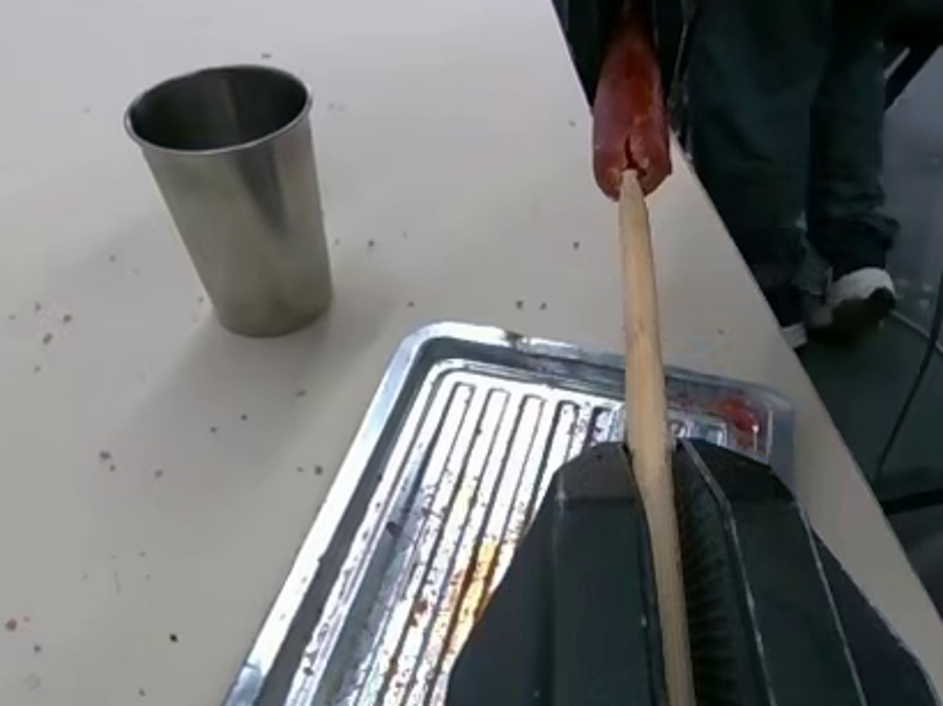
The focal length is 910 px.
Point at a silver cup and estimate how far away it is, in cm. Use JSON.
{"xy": [212, 166], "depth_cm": 28.7}
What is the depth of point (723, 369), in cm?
31.2
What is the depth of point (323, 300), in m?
0.34
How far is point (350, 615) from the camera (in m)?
0.24
